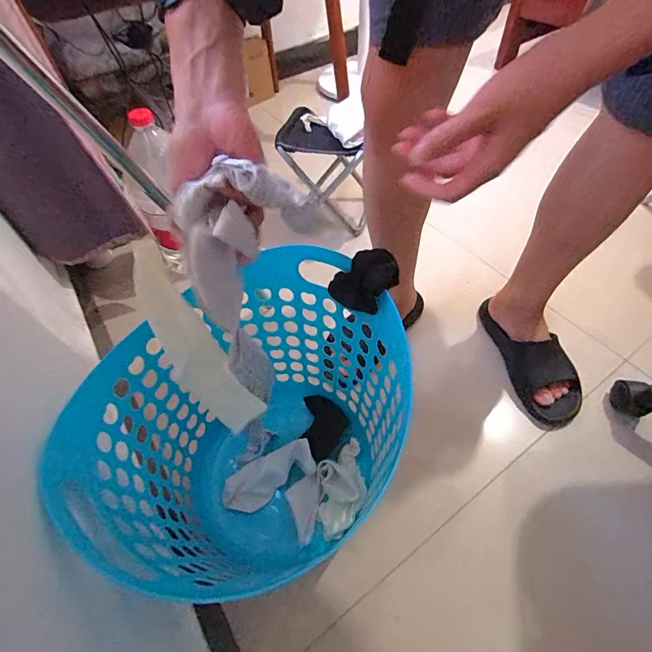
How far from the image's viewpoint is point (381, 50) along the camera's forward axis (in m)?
0.391

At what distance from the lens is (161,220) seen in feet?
2.639

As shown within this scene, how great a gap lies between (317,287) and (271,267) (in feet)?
0.212

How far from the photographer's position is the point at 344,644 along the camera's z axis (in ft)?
1.628

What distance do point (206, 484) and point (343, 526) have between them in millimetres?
219

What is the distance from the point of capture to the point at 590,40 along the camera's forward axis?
23.7 cm

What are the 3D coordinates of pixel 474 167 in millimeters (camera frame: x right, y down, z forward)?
(117, -125, 300)

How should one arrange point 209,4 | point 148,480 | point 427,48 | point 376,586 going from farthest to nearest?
1. point 376,586
2. point 148,480
3. point 427,48
4. point 209,4

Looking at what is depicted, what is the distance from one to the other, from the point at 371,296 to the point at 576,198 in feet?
1.131

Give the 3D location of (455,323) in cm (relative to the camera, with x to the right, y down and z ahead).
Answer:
(27.9, -0.5, 81.9)

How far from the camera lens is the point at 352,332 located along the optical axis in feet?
1.700

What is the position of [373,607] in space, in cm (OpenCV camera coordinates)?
(6.4, 38.2, 51.5)

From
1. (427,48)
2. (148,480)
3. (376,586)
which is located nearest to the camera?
(427,48)

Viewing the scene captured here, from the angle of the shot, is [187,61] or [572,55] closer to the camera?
[572,55]

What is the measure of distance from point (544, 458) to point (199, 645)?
56.0cm

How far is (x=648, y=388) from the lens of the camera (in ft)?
2.022

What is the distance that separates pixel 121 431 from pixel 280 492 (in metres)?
0.261

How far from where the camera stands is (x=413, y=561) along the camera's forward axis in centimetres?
53.8

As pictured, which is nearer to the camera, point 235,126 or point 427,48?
point 235,126

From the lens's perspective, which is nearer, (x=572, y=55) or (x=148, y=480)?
(x=572, y=55)

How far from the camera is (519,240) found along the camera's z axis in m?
0.790

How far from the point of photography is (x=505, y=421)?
26.08 inches

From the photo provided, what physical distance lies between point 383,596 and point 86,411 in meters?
0.450
